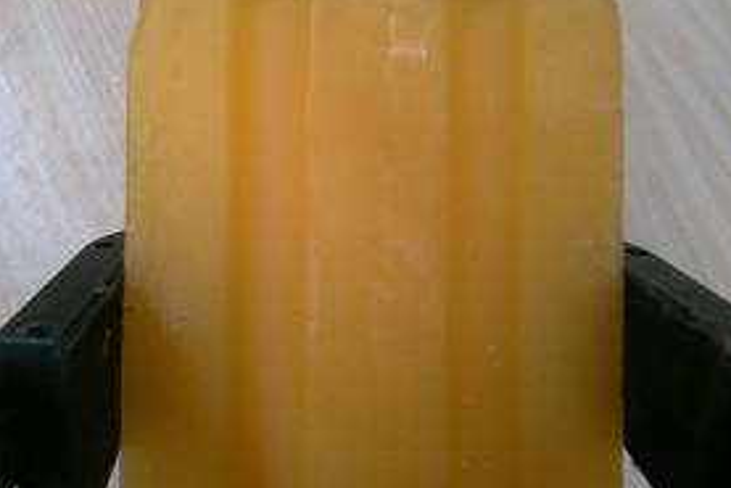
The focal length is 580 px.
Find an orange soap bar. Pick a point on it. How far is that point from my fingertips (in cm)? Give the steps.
Where the fingertips would meet: at (347, 252), depth ≈ 11.2 cm
Orange soap bar: at (370, 383), depth ≈ 7.3 cm
Forward = object depth - fingertip depth = 7.3 - 11.2 = -3.9 cm
Right of the fingertips ≈ 0.0 cm
Down from the fingertips ≈ 1.5 cm
Straight-line distance = sqrt(forward^2 + right^2 + down^2) = sqrt((-3.9)^2 + 0.0^2 + 1.5^2) = 4.2 cm
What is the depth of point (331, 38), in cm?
7.4
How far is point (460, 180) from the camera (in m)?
0.074
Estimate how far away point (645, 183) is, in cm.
15.9
